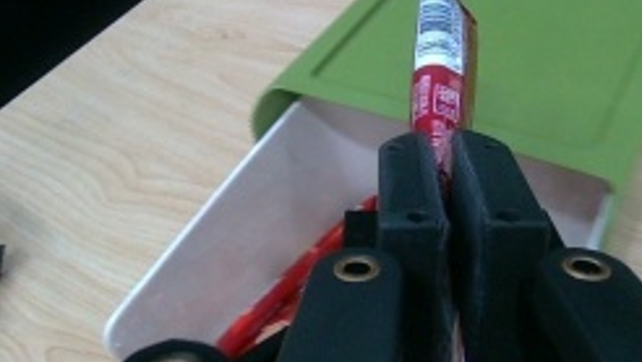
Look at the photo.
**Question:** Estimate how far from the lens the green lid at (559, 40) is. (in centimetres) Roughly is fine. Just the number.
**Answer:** 21

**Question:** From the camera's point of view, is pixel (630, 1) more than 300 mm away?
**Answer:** No.

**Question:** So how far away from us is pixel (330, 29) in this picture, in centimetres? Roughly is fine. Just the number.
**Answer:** 25

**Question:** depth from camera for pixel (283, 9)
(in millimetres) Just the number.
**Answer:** 522

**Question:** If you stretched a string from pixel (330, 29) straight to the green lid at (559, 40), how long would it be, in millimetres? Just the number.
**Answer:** 98

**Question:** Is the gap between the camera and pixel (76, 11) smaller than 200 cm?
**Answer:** Yes.

